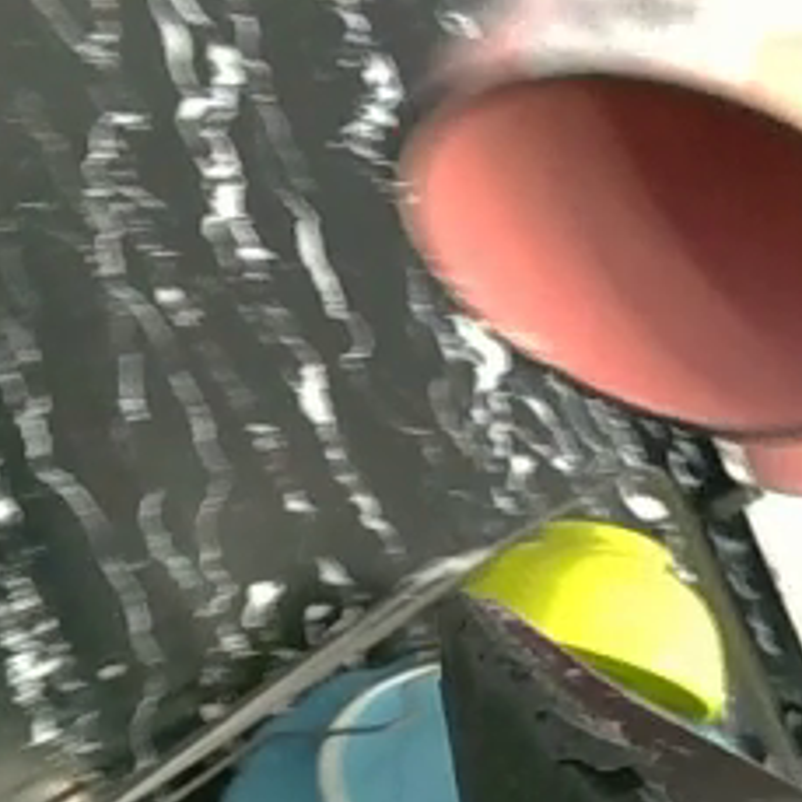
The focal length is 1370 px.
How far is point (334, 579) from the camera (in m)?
0.595
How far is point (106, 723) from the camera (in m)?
0.507
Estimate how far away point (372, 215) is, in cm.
67.5
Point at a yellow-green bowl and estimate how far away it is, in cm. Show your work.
Location: (597, 590)
Edge pixels: (523, 541), (722, 665)
Size in pixels = sqrt((722 - 523)**2 + (665 - 541)**2) = 234 px
Real size ~ 8.6 cm
Distance = focal length * real size / size in pixels = 1370 * 8.6 / 234 = 50.4 cm
